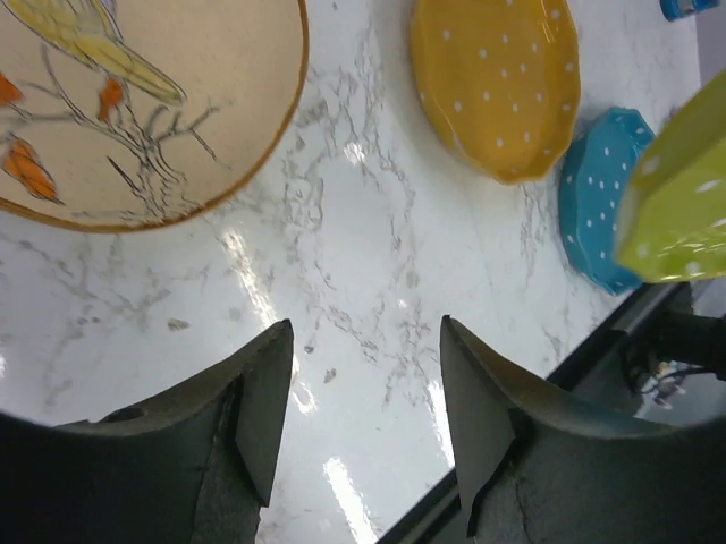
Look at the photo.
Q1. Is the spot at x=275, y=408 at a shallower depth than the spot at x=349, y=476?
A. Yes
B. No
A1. A

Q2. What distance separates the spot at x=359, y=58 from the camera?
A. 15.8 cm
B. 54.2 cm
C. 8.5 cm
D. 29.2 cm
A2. D

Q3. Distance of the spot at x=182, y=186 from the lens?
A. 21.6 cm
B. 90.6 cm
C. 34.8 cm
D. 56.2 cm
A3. A

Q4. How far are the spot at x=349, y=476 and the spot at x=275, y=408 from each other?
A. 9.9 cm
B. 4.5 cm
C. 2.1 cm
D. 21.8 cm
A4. D

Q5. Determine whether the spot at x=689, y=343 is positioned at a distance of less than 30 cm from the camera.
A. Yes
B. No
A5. B

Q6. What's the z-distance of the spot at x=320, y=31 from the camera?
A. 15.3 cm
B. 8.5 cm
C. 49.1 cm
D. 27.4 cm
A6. D

